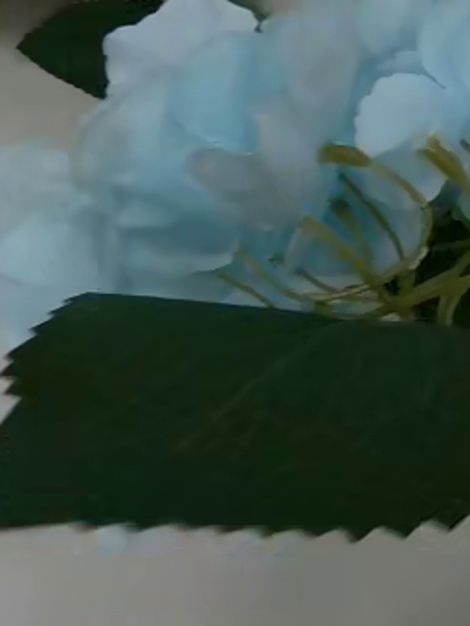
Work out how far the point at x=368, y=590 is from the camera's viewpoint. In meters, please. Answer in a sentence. Relative to the camera, the point at x=368, y=590 sits at a depth of 0.214 meters.
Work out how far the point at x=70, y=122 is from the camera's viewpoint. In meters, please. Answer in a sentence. Relative to the camera, the point at x=70, y=122 sits at a depth of 0.219 meters.
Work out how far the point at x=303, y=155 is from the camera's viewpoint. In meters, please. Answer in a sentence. Relative to the camera, the point at x=303, y=155 sits at a depth of 0.132 meters.
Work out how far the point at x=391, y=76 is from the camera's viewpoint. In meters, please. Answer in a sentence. Relative to the camera, the point at x=391, y=76 sits at a depth of 0.129 meters.
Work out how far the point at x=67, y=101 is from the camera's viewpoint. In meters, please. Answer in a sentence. Relative to the camera, the point at x=67, y=101 sits at a depth of 0.219 meters.
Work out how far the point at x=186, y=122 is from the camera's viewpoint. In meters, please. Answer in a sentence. Relative to the camera, the point at x=186, y=122 sits at a depth of 0.136 meters.
